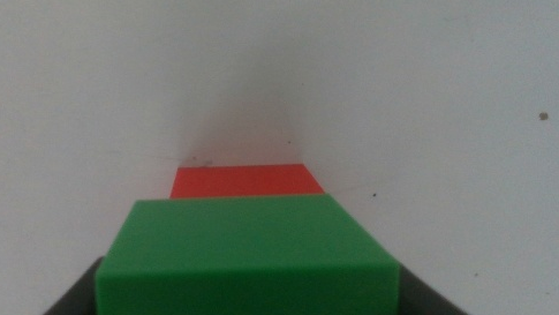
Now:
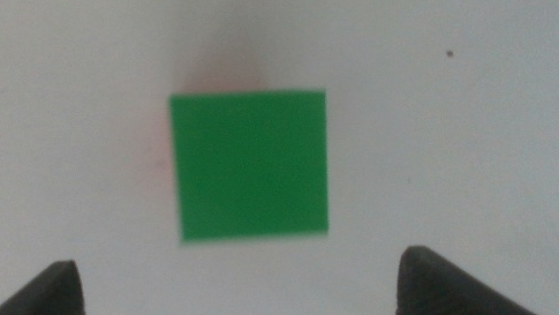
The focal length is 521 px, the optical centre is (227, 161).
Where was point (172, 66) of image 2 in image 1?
[186, 107]
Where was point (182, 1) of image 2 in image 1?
[203, 23]
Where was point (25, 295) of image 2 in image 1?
on the gripper
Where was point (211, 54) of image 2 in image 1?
[238, 94]
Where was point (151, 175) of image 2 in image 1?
hidden
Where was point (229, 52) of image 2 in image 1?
[262, 91]
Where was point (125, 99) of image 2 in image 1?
[123, 147]
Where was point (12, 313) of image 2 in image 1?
on the gripper
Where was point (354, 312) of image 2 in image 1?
out of view
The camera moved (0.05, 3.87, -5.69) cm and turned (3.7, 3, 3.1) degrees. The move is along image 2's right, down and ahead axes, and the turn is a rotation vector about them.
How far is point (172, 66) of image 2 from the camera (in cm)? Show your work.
Same point in image 1: (186, 107)
Lens distortion: small
Without the rotation = (186, 107) rotated by (-3.7, -3, -3.1) degrees = (157, 144)
Parallax in y = 144 - 66 = 78 px
Pixels from centre = 144 - 161 = -17 px
Depth = (focal length * move down - pixels from centre * move ahead) / parallax = (521 * 3.87 - (-17) * (-5.69)) / 78 = (2016.27 - 96.73) / 78 = 1919.54 / 78 = 24.6 cm
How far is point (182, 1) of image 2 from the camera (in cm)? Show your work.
Same point in image 1: (203, 23)
Lens distortion: small
Without the rotation = (203, 23) rotated by (-3.7, -3, -3.1) degrees = (170, 60)
Parallax in y = 60 - 1 = 59 px
Pixels from centre = 60 - 161 = -101 px
Depth = (focal length * move down - pixels from centre * move ahead) / parallax = (521 * 3.87 - (-101) * (-5.69)) / 59 = (2016.27 - 574.69) / 59 = 1441.58 / 59 = 24.4 cm
